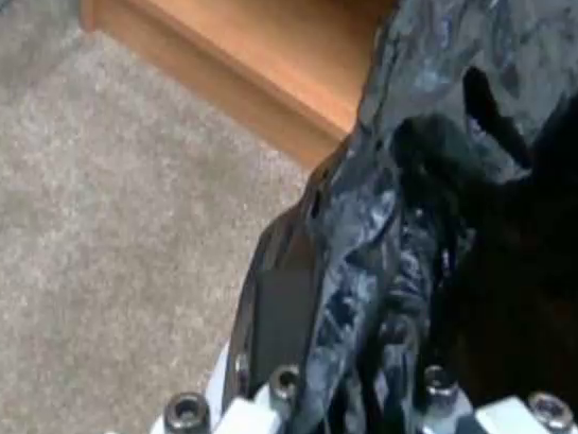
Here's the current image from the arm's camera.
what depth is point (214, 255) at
~50.4 centimeters
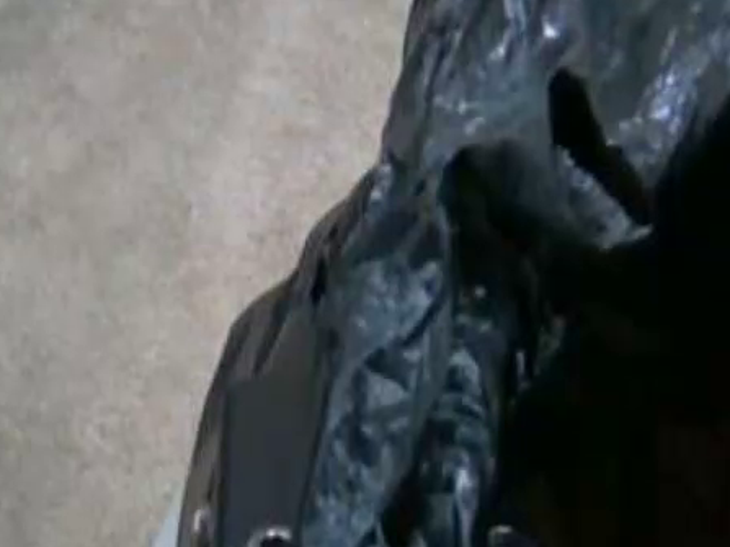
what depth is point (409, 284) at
~10.2 centimeters
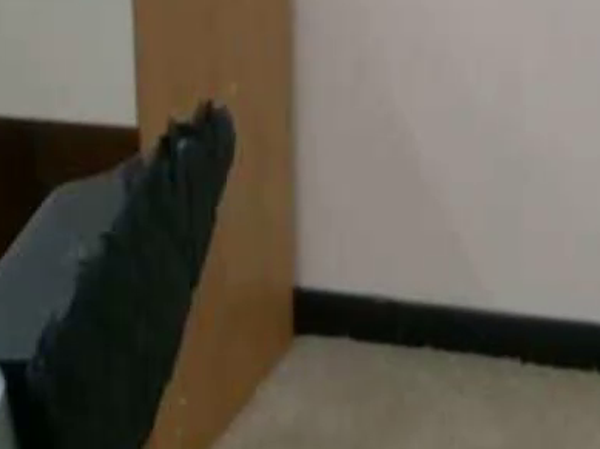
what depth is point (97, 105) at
~73.7 centimeters
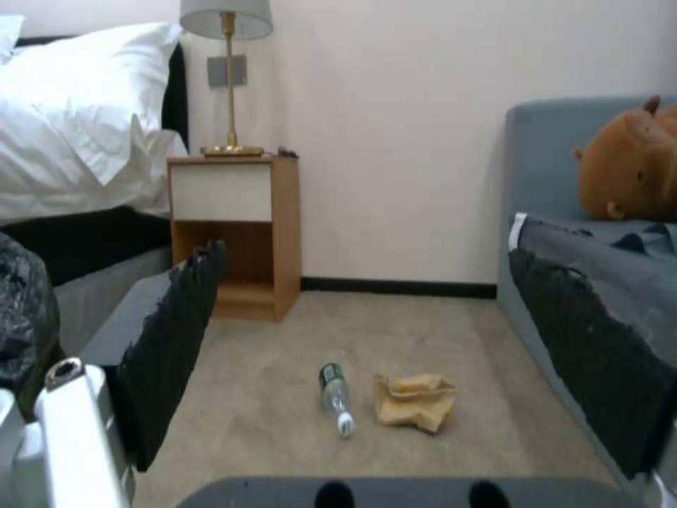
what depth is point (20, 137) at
~75.7 centimeters
